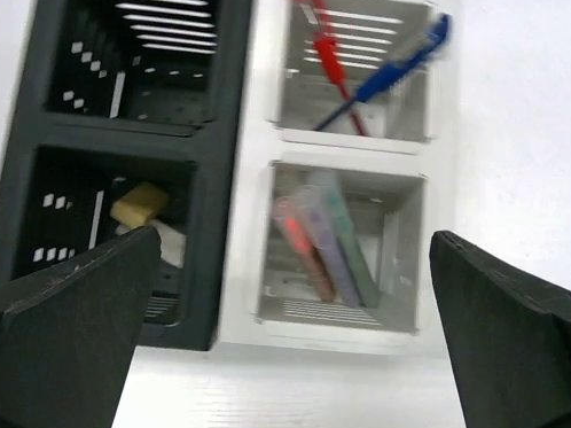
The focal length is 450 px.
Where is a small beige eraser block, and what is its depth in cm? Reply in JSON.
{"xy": [146, 201], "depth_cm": 28.7}
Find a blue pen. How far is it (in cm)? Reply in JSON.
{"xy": [393, 70], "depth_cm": 23.3}
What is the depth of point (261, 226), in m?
0.21
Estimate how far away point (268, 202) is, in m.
0.21
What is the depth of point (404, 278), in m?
0.23
